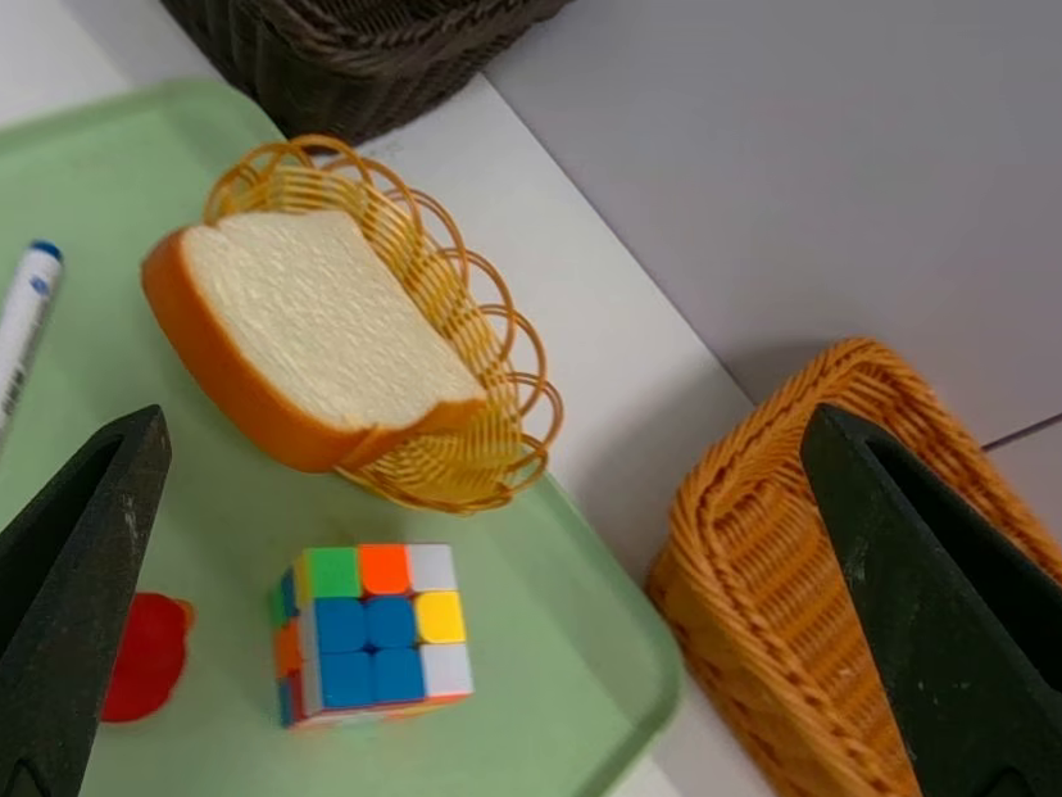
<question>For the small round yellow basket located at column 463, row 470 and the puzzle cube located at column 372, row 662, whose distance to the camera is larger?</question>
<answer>The small round yellow basket</answer>
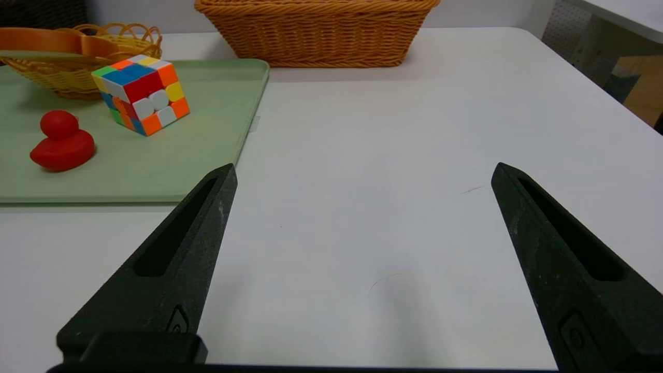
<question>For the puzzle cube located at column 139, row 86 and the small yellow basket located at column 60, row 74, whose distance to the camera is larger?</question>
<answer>The small yellow basket</answer>
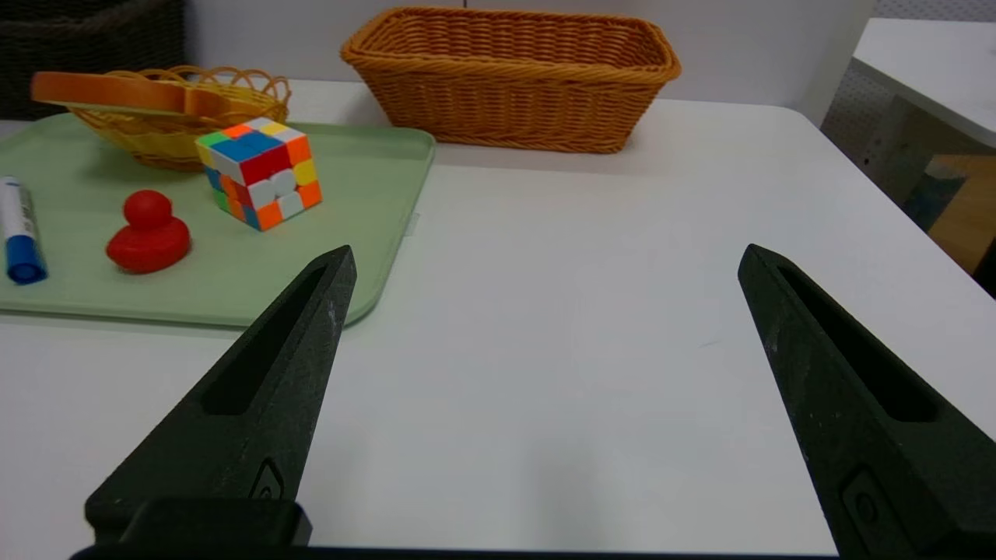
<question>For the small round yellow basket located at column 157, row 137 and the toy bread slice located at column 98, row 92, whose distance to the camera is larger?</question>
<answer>The small round yellow basket</answer>
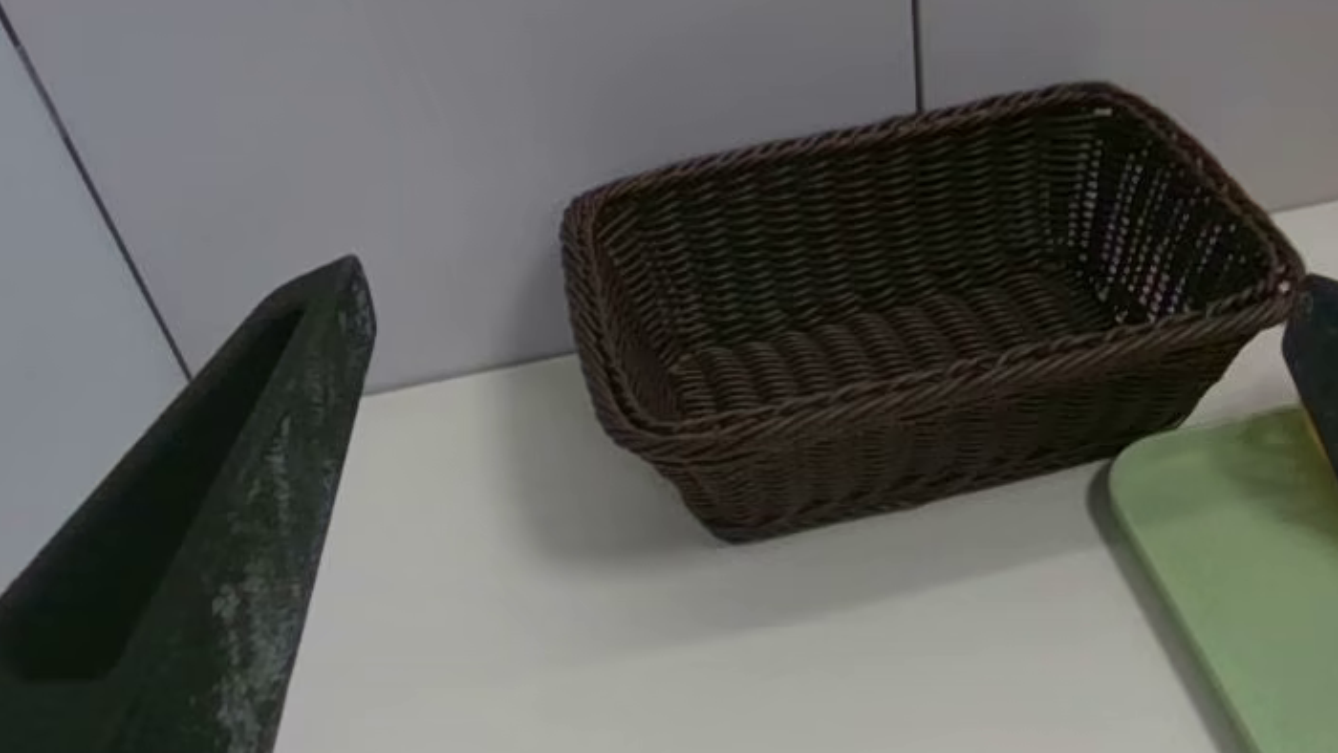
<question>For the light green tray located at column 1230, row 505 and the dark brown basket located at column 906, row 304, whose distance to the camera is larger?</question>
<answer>The dark brown basket</answer>
